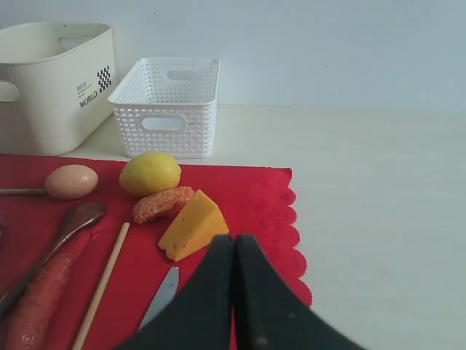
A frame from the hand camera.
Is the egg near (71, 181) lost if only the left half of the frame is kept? no
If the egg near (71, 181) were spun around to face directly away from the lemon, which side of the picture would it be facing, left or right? left
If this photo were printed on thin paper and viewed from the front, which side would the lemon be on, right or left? left
